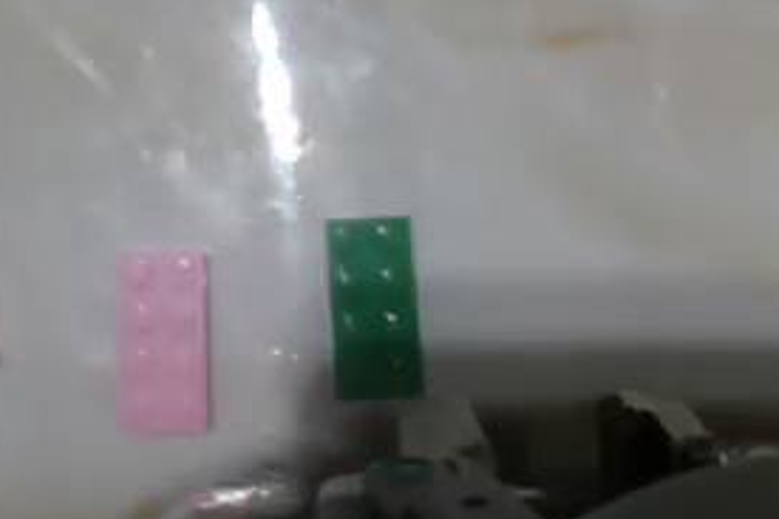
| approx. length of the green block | 3 cm |
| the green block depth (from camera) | 23 cm |
